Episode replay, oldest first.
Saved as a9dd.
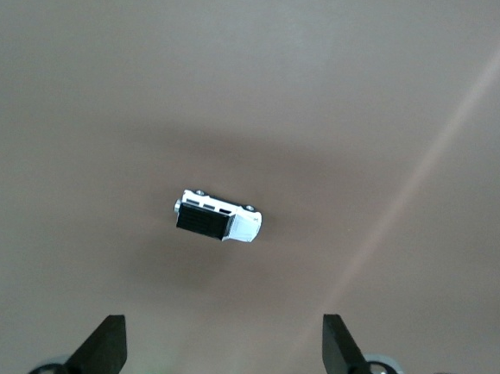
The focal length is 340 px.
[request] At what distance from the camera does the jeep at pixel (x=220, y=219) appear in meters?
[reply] 0.487m
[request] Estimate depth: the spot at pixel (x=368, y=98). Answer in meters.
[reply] 0.473m
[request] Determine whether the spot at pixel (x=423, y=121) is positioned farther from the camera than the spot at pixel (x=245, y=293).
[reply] no
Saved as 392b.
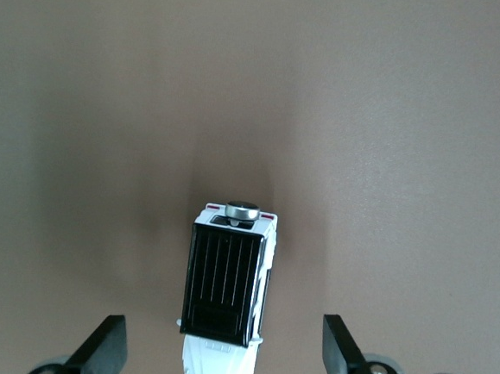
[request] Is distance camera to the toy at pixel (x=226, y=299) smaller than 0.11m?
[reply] no
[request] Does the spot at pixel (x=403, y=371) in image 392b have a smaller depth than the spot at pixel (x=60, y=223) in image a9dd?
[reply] yes
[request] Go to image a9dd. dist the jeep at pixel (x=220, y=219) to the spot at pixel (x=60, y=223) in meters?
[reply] 0.276m
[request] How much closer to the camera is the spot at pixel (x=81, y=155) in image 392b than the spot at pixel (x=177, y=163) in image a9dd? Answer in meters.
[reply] 0.261m
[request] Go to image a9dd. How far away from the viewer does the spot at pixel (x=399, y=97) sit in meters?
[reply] 0.472m
